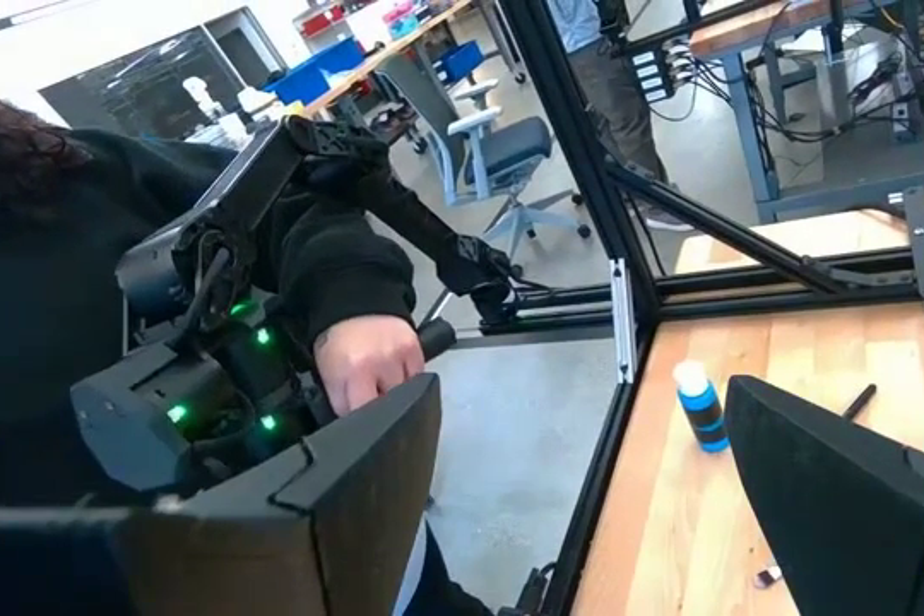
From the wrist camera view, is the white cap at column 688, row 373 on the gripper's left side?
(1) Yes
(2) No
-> (2) No
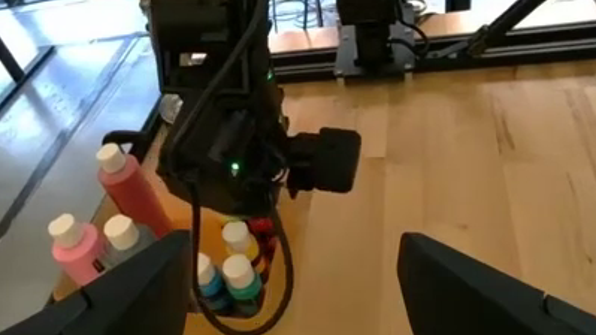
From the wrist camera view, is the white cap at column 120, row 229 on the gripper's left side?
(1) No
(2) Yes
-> (2) Yes
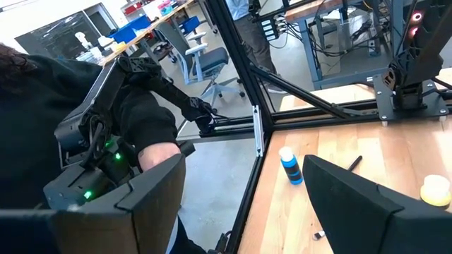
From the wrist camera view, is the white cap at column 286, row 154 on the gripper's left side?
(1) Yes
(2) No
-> (2) No
